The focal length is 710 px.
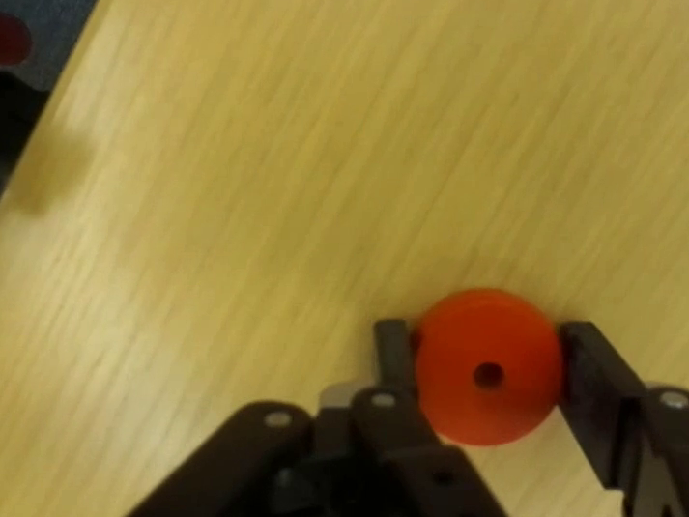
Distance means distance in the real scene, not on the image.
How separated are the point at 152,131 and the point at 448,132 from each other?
6.7 cm

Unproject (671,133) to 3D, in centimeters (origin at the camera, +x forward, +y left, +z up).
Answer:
(15.9, -7.4, 2.8)

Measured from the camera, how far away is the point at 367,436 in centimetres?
11.5

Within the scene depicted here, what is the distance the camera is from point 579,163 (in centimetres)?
16.1

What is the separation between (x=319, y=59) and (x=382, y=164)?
27 mm

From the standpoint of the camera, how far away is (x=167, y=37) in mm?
156

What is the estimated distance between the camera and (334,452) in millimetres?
118

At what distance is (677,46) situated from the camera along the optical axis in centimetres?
15.5

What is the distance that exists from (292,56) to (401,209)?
42mm

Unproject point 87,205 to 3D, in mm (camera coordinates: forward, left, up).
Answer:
(165, 59, 12)

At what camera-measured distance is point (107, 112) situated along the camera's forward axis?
0.160 meters

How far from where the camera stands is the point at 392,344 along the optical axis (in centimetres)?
15.2

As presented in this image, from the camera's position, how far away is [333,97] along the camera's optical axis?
159mm

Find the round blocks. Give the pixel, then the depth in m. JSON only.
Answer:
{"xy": [516, 358], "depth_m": 0.159}

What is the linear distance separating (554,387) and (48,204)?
0.123 metres
